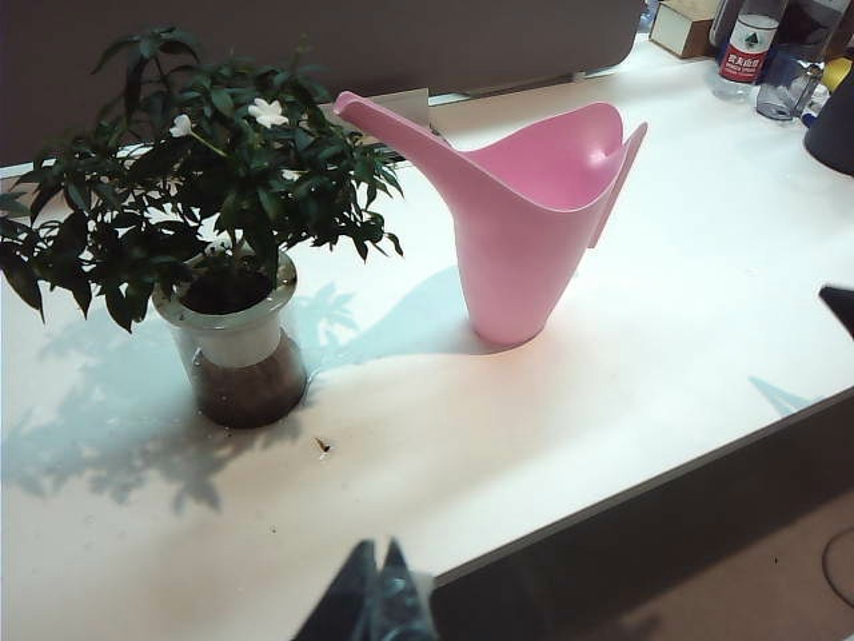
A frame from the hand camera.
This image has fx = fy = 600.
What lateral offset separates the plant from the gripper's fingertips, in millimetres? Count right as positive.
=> -106
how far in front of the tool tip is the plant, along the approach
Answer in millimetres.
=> 289
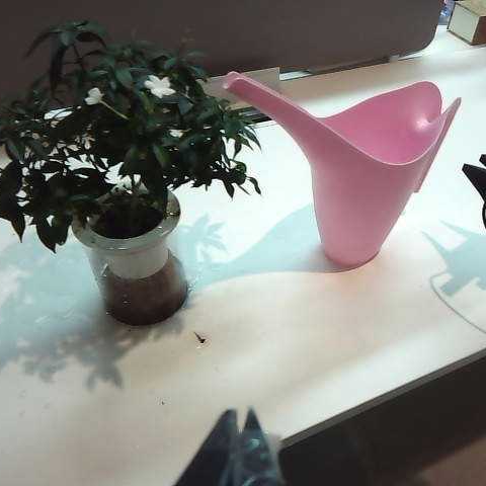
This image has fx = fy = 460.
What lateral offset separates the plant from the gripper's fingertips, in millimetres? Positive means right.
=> -121
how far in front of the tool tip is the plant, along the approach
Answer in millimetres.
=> 290
